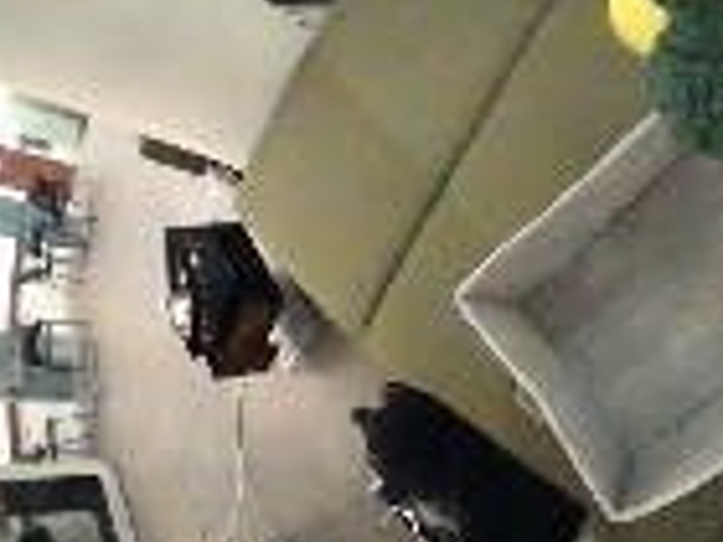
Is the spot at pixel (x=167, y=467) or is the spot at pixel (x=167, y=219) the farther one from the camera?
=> The spot at pixel (x=167, y=219).
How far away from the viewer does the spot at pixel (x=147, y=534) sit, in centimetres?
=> Approximately 242 centimeters.
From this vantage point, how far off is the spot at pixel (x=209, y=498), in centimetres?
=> Approximately 178 centimeters.
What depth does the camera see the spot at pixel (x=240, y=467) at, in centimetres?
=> Approximately 161 centimeters.
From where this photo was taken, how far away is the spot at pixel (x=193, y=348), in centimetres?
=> Approximately 119 centimeters.
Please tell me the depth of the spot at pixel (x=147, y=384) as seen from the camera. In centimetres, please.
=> Approximately 249 centimeters.
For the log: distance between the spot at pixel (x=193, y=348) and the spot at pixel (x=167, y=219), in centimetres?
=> Approximately 174 centimeters.
